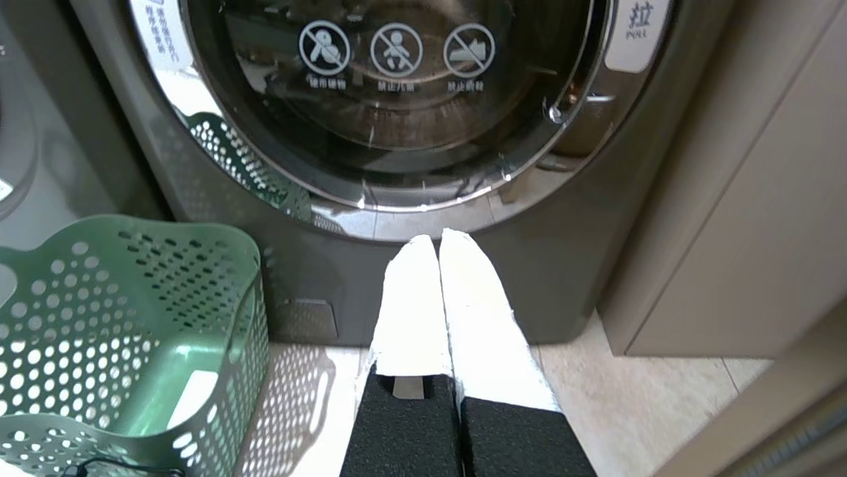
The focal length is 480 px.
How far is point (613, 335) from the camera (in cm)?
86.6
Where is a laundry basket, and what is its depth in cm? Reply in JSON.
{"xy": [128, 320], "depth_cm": 79.1}
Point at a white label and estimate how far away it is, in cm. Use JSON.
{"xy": [164, 35], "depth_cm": 47.4}
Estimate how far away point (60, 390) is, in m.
0.680
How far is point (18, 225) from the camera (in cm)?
69.5
